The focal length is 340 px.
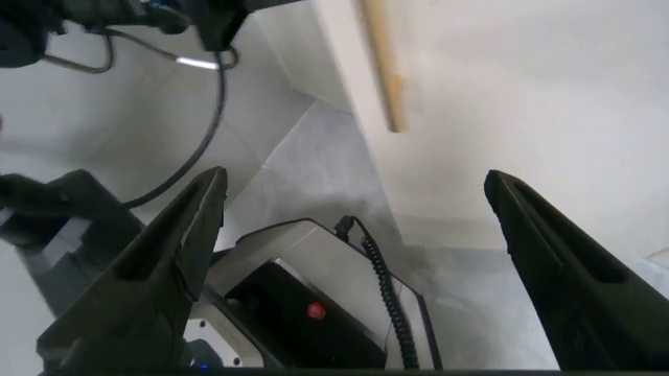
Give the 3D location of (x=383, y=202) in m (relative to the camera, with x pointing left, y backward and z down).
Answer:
(-0.119, -0.847, 0.033)

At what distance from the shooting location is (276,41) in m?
0.768

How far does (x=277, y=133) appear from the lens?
37.08 inches

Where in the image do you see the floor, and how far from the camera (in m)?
(313,157), 0.954 m

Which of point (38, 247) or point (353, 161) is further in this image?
point (353, 161)

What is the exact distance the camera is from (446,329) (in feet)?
2.283

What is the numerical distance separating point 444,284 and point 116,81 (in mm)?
743

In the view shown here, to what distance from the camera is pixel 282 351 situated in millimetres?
489

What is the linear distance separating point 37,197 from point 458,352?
0.756m

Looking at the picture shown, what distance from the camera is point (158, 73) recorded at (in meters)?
0.631

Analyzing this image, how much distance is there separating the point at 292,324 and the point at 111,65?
536mm

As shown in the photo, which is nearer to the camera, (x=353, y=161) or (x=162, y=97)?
(x=162, y=97)

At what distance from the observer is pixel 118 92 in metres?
0.598

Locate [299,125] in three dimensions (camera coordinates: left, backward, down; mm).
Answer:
(104, -993, -184)

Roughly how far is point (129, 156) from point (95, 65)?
18.3 centimetres

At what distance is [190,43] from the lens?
0.655 meters

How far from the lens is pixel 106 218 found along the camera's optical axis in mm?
484

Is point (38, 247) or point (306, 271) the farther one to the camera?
point (306, 271)
